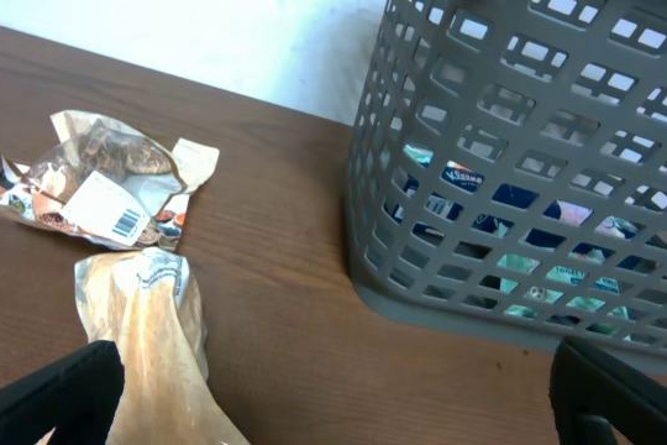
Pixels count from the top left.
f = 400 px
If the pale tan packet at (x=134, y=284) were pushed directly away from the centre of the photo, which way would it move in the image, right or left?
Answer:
left
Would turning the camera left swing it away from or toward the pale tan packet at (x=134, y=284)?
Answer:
toward
